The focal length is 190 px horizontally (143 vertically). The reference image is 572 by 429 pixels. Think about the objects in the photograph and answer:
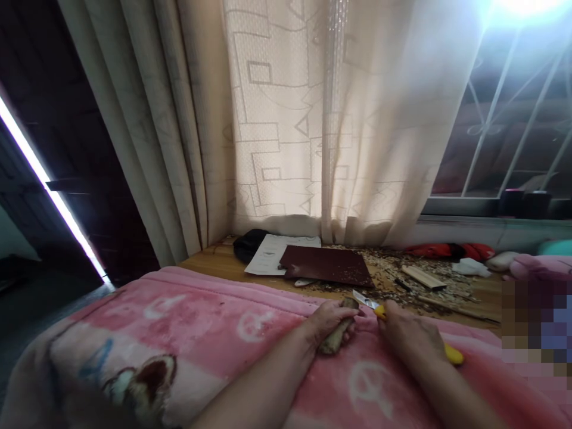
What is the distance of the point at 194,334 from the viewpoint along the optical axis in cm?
35.0

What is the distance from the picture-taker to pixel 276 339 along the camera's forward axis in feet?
1.085

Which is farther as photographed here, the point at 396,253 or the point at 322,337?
the point at 396,253

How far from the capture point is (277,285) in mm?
510

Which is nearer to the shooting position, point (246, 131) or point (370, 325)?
point (370, 325)

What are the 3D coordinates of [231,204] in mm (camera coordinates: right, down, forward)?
(-235, -57, 804)

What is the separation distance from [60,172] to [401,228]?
5.533 ft

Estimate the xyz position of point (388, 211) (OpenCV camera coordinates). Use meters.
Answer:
(0.340, -0.012, 0.623)

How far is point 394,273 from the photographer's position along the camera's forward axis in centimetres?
54.6

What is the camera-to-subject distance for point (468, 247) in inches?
22.95

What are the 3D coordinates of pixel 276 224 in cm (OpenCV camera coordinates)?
(-4.3, 5.8, 79.3)

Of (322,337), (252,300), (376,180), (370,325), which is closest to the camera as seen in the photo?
(322,337)

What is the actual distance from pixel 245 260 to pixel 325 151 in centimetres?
51.1

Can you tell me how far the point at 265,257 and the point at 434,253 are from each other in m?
0.555

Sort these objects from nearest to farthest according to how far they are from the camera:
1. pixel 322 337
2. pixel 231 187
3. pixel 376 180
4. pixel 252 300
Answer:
1. pixel 322 337
2. pixel 252 300
3. pixel 376 180
4. pixel 231 187

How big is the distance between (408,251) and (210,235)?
73.8 cm

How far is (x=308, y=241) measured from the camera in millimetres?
751

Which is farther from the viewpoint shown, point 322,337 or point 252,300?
point 252,300

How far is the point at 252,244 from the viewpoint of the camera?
0.707 metres

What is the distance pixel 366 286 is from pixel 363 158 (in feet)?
1.636

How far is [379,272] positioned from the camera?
55.7cm

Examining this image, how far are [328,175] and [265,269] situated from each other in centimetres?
42.8

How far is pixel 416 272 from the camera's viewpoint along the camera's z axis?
52.1cm
